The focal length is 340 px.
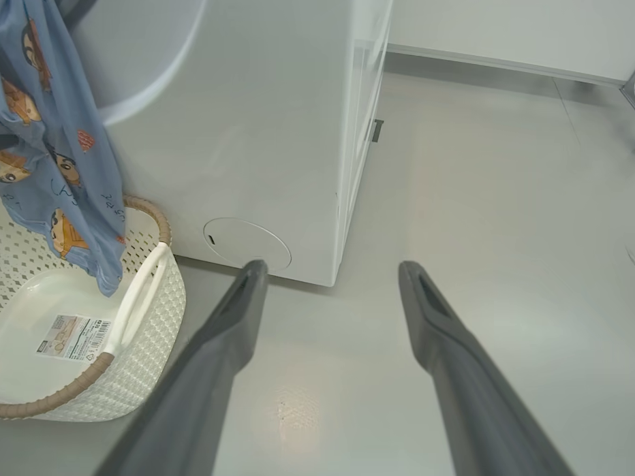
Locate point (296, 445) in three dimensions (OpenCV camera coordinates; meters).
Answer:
(-0.024, 0.232, 0.355)

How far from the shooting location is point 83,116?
29.9cm

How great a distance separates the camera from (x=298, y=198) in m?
0.336

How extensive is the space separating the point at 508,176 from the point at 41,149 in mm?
723

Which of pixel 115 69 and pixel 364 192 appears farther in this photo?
pixel 364 192

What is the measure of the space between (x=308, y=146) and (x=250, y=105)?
55mm

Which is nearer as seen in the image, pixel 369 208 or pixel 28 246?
pixel 28 246

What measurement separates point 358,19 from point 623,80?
2.996ft

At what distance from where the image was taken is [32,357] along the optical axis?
0.398m

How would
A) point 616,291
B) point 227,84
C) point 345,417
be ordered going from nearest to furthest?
point 227,84 → point 345,417 → point 616,291

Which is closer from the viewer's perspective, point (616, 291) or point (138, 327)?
point (138, 327)

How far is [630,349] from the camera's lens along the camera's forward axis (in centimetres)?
42.8

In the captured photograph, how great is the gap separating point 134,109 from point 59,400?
0.247 m

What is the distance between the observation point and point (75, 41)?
27.8 cm

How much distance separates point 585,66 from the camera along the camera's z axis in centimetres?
76.7

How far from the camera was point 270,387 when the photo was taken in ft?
1.298

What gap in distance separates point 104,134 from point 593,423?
620mm

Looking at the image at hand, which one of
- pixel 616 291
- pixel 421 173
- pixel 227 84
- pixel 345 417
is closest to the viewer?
pixel 227 84

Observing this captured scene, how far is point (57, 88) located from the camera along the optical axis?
27.5 centimetres

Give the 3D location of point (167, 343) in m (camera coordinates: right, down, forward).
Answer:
(-0.173, 0.121, 0.373)

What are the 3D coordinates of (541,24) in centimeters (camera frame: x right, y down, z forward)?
(48.4, -46.3, 73.2)

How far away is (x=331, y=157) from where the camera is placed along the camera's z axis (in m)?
0.291

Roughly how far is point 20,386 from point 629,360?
780mm
